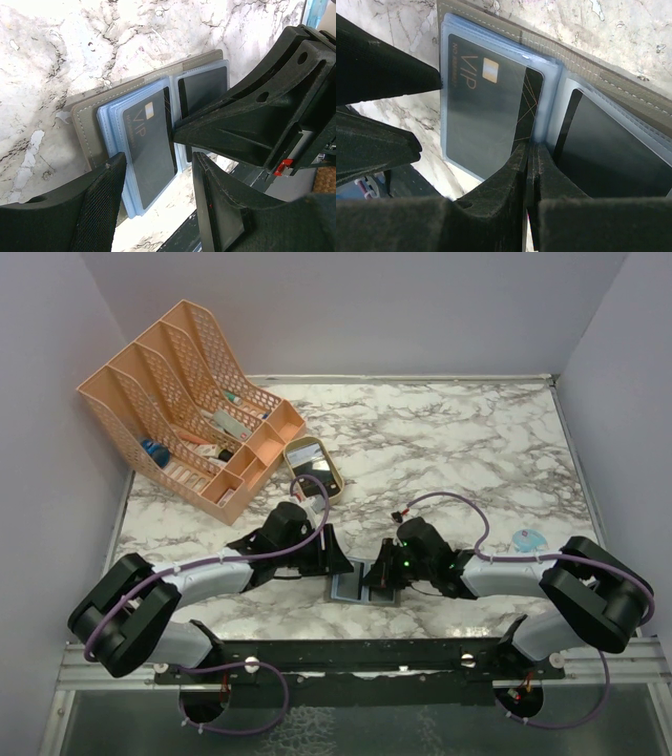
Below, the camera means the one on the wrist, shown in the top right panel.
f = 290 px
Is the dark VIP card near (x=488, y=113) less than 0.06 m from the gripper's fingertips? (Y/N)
Y

